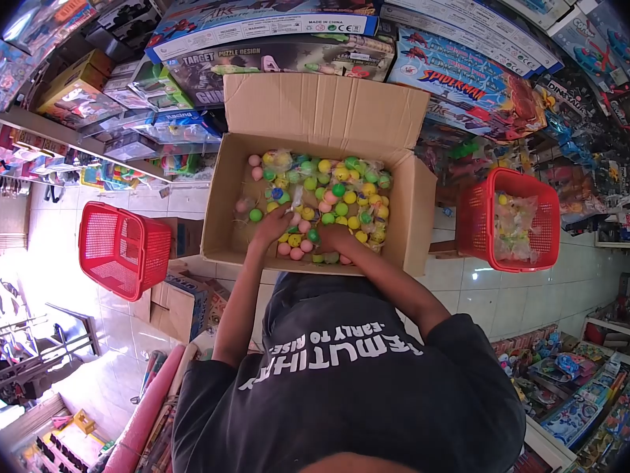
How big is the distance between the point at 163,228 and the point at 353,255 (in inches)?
27.87

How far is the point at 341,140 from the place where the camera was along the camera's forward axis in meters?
0.53

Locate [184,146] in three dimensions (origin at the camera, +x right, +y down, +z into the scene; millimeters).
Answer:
(-715, -490, 1122)

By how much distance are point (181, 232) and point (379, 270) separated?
741 millimetres

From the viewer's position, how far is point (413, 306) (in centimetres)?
39.6

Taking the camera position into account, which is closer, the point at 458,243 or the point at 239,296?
the point at 239,296

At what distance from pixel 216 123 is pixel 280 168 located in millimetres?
289

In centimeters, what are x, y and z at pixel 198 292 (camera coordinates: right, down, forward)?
(-58.1, 27.8, 108.4)

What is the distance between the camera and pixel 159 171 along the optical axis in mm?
1293

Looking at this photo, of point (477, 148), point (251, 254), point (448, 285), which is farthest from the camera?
point (448, 285)

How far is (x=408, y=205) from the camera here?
0.54 meters

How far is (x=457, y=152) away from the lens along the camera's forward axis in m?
0.81

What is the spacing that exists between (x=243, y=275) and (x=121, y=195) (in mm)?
1638

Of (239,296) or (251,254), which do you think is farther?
(251,254)

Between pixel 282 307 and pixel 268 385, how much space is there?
259 mm

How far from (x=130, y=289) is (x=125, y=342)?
141.0cm

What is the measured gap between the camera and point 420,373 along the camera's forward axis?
19.8 cm

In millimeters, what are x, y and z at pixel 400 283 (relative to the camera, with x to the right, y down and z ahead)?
(160, 87, 432)

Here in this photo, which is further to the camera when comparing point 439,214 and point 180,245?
point 439,214

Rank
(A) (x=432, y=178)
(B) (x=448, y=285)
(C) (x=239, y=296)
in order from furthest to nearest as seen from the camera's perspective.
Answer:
(B) (x=448, y=285) → (A) (x=432, y=178) → (C) (x=239, y=296)

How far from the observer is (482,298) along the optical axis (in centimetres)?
140.0

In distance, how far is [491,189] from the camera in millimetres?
514

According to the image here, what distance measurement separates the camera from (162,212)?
4.572 feet
